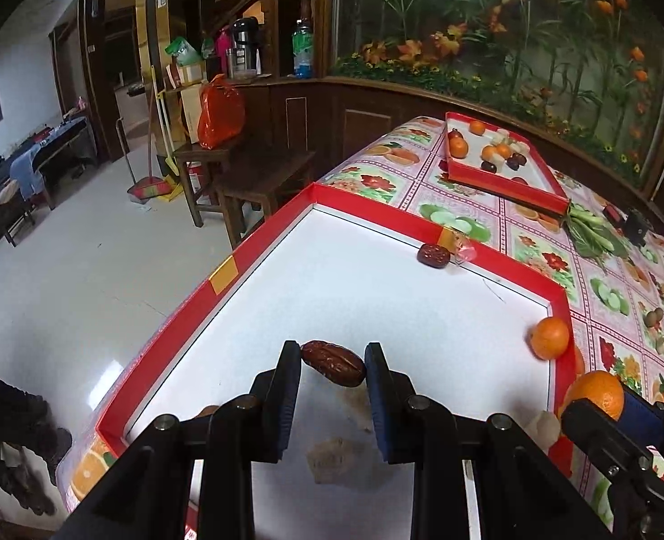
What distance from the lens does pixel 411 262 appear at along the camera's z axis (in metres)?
0.229

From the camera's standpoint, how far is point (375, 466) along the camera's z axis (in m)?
0.122

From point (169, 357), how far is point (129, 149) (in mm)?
3773

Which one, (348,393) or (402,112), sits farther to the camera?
(402,112)

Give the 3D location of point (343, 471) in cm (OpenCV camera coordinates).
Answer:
(0.6, 9.8, 10.9)

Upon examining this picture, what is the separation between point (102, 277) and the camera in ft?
3.923

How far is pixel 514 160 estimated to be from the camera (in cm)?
39.3

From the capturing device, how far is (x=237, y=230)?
3.777 feet

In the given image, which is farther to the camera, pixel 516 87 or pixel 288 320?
pixel 516 87

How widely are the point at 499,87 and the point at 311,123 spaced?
3.051ft

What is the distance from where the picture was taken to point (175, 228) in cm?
146.7

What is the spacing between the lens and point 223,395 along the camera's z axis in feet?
0.474

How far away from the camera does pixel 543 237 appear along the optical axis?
11.17 inches

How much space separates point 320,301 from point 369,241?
0.078 m

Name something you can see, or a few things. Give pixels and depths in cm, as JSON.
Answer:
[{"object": "date", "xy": [334, 369], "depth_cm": 10.9}]

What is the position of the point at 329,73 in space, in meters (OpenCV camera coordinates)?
(-0.015, -0.954, 1.107)

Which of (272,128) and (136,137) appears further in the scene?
(136,137)

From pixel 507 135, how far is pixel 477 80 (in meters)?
0.777
